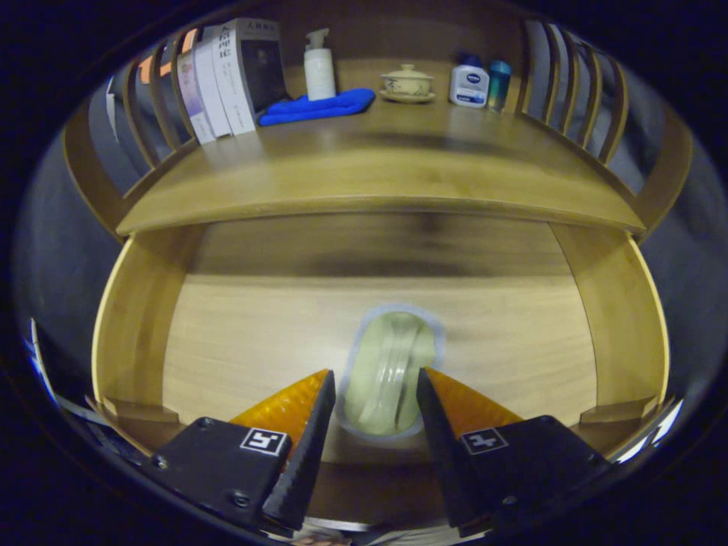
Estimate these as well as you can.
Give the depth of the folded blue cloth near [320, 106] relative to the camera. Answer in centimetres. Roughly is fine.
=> Approximately 23 cm
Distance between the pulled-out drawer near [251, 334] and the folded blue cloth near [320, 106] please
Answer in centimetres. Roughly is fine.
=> Approximately 30 cm
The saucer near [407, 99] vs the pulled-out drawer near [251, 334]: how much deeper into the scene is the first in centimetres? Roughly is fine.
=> Approximately 5 cm
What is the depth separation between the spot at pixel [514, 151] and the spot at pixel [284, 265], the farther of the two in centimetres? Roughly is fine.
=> Approximately 8 cm
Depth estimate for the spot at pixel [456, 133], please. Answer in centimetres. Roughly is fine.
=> Approximately 18 cm
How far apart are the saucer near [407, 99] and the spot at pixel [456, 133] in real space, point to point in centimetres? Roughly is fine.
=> Approximately 15 cm
